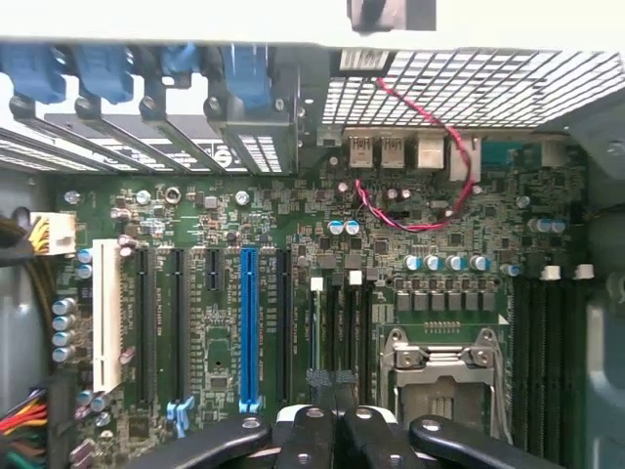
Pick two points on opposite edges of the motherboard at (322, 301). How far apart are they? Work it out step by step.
Actual size ≈ 30.6 cm
Edge pixels: (59, 306), (566, 297)
Size in the image = sqrt((566 - 59)^2 + (306 - 297)^2) = 507 px
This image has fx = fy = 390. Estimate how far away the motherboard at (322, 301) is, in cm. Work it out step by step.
Distance from the camera = focal length * actual size / size in the image = 390 * 30.6 / 507 = 23.5 cm
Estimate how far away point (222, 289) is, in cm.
22.7
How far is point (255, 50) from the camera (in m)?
0.10
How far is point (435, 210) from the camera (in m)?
0.24
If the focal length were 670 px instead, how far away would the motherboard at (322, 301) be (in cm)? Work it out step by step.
Distance from the camera = focal length * actual size / size in the image = 670 * 30.6 / 507 = 40.4 cm
